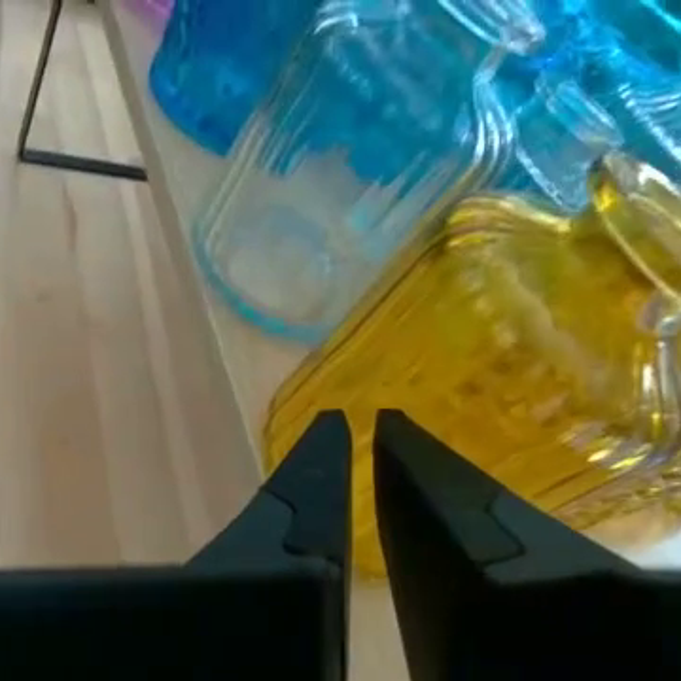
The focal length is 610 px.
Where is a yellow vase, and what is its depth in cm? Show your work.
Position in the image: (511, 331)
Edges: (404, 249), (614, 477)
Apparent size = √((614 − 404)² + (477 − 249)²) = 310 px
True size ≈ 5.6 cm
Distance from the camera = focal length × true size ÷ apparent size = 610 × 5.6 ÷ 310 = 11.0 cm
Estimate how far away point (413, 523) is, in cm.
7.9
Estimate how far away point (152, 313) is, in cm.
35.0
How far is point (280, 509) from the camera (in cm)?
6.9
